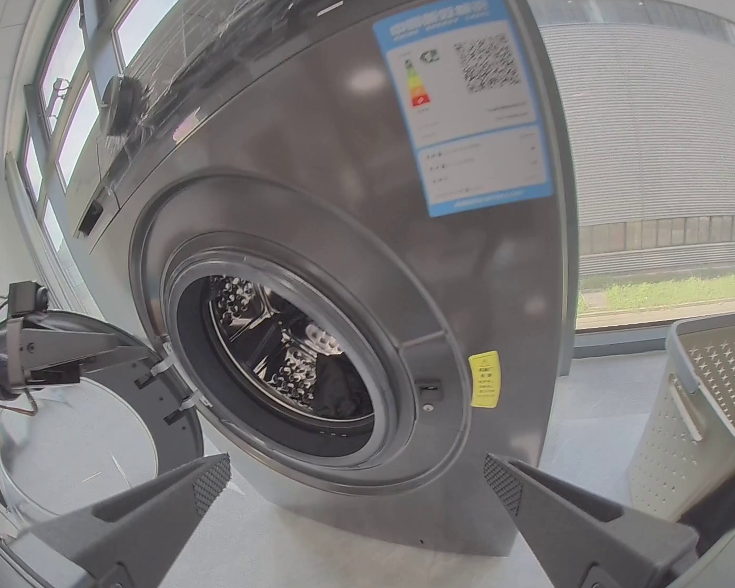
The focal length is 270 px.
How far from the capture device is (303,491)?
1.401ft

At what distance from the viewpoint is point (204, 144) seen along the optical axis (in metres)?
0.167

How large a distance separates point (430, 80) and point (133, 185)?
0.917 ft

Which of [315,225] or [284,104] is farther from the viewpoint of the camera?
[315,225]

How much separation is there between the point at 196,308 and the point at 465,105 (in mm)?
372

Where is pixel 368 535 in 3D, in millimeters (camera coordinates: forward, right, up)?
(441, 9, -500)

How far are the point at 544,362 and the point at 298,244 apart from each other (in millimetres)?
189

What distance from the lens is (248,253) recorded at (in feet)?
0.695

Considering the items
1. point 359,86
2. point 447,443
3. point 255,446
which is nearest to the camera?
point 359,86

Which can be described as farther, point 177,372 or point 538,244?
point 177,372

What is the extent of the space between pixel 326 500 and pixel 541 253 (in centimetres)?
51.0

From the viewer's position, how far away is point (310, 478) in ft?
1.279

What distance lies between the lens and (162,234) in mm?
244

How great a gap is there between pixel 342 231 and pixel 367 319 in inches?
2.73

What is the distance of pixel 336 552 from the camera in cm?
42.4

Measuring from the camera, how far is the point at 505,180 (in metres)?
0.126

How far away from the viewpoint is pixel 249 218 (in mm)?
195

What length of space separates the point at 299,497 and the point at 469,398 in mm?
472

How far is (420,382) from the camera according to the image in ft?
0.705

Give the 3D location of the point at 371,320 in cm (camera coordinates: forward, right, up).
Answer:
(20.6, 0.3, -2.0)

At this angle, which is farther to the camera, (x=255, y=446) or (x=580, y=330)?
(x=580, y=330)

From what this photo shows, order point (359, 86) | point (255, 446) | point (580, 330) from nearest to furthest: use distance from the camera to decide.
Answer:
point (359, 86)
point (255, 446)
point (580, 330)

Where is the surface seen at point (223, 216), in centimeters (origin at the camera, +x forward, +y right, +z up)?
(20.4, -11.7, 6.6)
